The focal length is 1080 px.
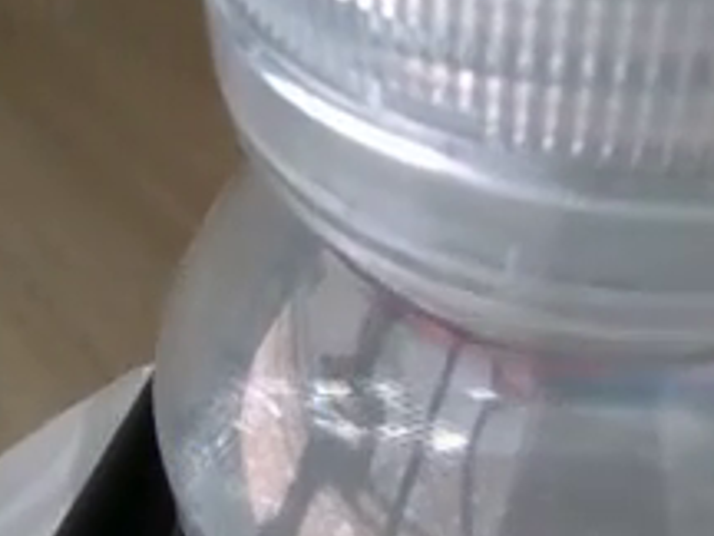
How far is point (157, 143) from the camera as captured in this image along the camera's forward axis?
1.378 ft

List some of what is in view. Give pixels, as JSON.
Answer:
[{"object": "bottle", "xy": [586, 484]}]

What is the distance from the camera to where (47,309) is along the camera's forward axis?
1.149 ft

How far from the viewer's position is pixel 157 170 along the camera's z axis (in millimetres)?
407

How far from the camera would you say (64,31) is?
48.4cm

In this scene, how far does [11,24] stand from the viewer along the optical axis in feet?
1.594
